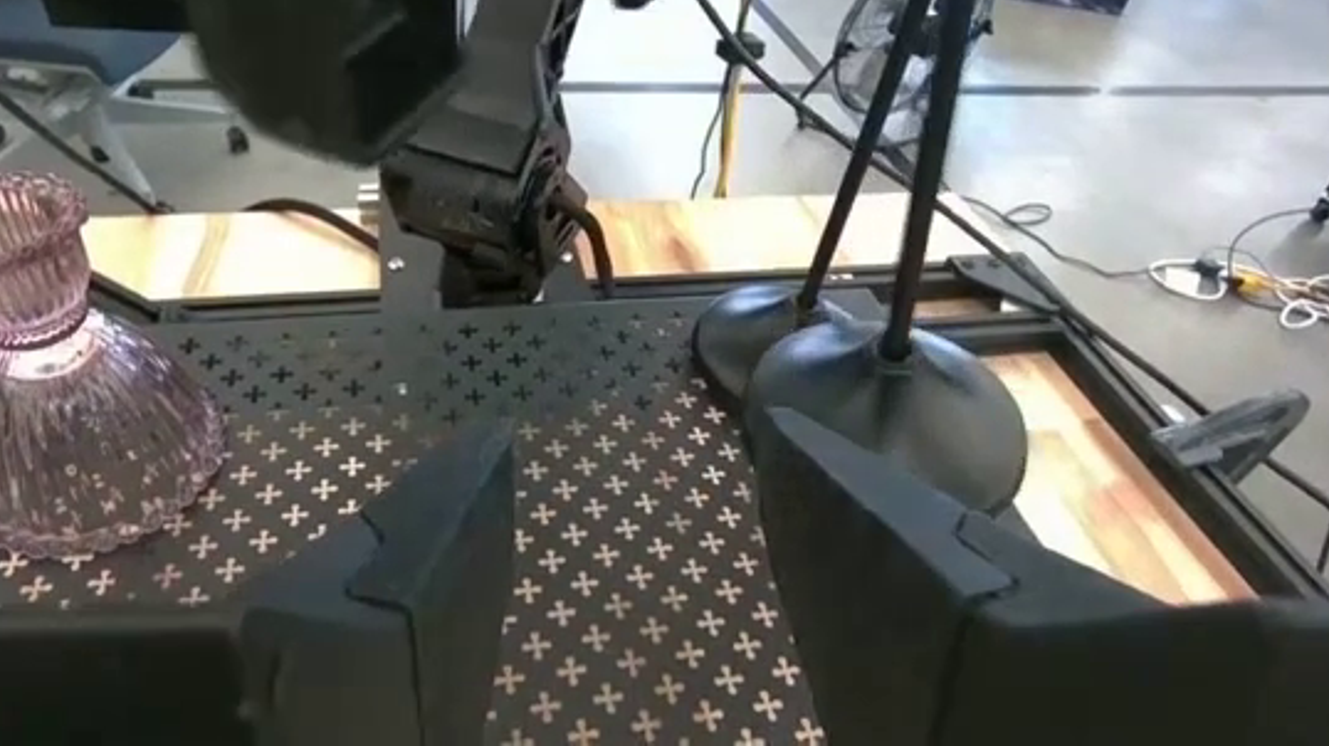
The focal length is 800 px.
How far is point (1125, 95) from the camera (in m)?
2.887
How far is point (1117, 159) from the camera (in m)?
2.527
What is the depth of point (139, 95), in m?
2.060
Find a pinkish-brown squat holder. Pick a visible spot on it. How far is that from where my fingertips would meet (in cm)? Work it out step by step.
Where the fingertips would meet: at (646, 442), depth ~ 10.9 cm
Pinkish-brown squat holder: at (43, 376), depth ~ 19.7 cm
Ahead = object depth - fingertip depth = 19.7 - 10.9 = 8.8 cm
Right of the fingertips ~ -14.1 cm
Down from the fingertips ~ -0.1 cm
Total distance = sqrt(ahead**2 + right**2 + down**2) = sqrt(8.8**2 + (-14.1)**2 + (-0.1)**2) = 16.6 cm
